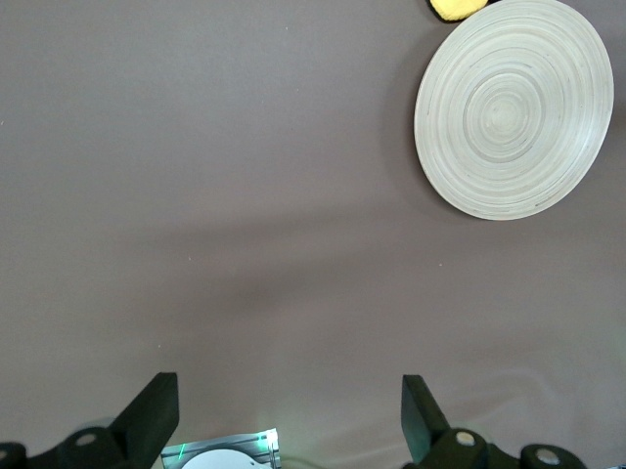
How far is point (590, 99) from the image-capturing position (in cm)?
57.2

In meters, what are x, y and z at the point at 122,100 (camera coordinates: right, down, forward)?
(-0.246, -0.177, 0.478)

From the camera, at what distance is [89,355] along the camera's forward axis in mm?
570

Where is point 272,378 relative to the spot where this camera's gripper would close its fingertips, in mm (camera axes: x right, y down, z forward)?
(-62, 171, 466)

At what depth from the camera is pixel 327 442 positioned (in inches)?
26.96

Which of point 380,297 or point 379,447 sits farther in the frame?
point 379,447

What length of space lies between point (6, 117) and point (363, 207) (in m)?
0.477

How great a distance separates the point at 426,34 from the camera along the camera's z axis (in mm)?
513

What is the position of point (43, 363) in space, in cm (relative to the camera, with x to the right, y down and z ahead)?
(-40.9, 18.8, 56.3)

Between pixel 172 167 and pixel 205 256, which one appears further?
pixel 205 256

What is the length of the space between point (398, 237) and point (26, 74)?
0.536 meters

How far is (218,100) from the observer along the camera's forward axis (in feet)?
1.624

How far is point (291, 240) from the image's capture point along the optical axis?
0.565 meters

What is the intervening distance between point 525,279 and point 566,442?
1.316ft

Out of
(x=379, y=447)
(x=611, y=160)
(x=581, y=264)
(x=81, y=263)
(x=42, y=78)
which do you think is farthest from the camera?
(x=379, y=447)

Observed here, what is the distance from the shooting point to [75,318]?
55.0cm

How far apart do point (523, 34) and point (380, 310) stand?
45.7 centimetres

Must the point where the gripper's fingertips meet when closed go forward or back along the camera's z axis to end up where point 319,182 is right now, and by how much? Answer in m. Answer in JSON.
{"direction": "forward", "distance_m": 0.383}

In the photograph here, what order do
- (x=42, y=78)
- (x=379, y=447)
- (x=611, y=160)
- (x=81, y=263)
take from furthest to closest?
(x=379, y=447)
(x=611, y=160)
(x=81, y=263)
(x=42, y=78)

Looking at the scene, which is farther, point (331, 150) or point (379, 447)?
point (379, 447)

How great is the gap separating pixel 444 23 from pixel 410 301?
1.359 ft

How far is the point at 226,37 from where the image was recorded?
0.477 meters

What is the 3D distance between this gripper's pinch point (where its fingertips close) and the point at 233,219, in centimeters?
40.3

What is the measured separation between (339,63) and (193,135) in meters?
0.219

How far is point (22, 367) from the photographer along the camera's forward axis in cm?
56.0

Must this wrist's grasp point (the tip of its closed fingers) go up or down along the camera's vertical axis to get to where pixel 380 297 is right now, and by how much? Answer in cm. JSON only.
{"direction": "down", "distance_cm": 3.3}

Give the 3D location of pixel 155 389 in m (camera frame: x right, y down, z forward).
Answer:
(-0.057, 0.054, 0.134)
